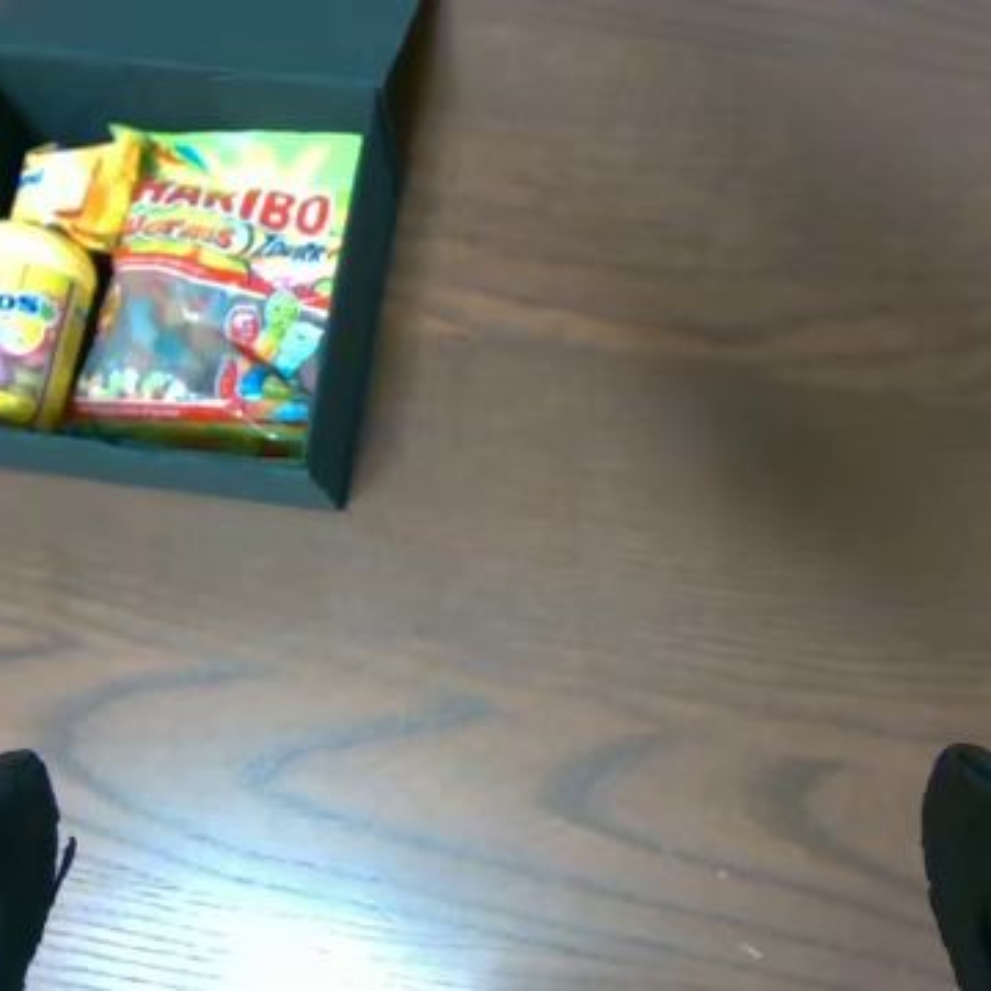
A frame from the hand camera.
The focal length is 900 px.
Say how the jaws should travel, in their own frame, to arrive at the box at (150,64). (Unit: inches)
5.9 inches left, 3.2 inches up and 14.7 inches forward

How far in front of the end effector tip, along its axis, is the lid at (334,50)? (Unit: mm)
approx. 383 millimetres

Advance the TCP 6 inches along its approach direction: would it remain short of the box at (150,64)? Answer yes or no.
yes

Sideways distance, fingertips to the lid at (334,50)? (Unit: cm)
6.8 centimetres left

